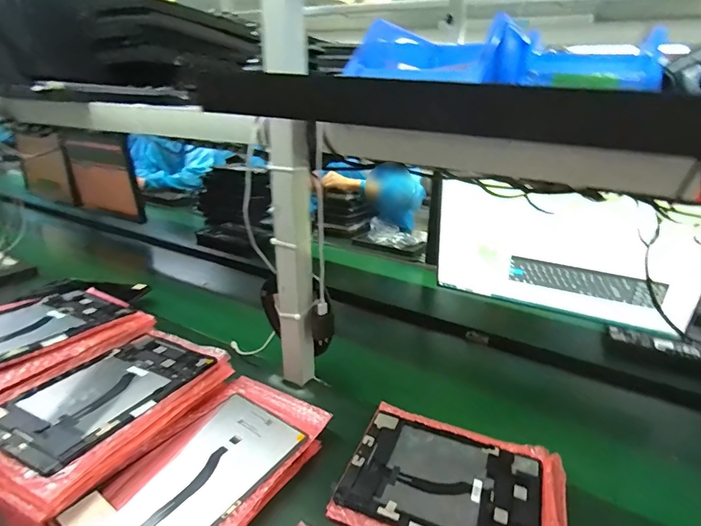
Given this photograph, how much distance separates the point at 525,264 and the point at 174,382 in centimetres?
66.3

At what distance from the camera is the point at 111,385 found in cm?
60.6

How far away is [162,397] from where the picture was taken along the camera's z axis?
1.917 ft

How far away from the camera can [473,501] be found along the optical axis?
49.5 centimetres

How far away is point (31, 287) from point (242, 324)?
0.496m

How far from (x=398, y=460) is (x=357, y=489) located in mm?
71

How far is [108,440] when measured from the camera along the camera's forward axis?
0.512 m

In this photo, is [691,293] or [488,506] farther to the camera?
[691,293]

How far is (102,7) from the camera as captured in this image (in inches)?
37.97

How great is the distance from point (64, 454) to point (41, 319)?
0.303 meters

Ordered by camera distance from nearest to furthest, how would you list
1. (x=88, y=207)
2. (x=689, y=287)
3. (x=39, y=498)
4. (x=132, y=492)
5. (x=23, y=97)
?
1. (x=39, y=498)
2. (x=132, y=492)
3. (x=689, y=287)
4. (x=23, y=97)
5. (x=88, y=207)

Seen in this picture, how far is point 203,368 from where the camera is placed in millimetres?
654

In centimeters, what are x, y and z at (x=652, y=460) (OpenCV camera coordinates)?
(48.9, 31.8, 59.4)

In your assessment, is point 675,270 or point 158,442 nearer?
point 158,442

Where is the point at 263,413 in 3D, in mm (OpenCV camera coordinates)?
(-129, 229, 620)

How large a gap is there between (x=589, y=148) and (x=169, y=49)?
3.383 feet

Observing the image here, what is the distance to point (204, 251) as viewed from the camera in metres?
1.416

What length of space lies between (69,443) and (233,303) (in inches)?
23.13

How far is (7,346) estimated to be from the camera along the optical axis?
2.020ft

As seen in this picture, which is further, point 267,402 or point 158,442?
point 267,402

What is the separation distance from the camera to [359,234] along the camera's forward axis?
1.492m

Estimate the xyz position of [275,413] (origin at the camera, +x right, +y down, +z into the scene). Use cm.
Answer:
(-11.0, 22.9, 61.8)

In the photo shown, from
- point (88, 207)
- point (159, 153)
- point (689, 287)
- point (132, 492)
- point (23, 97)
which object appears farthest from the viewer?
point (159, 153)
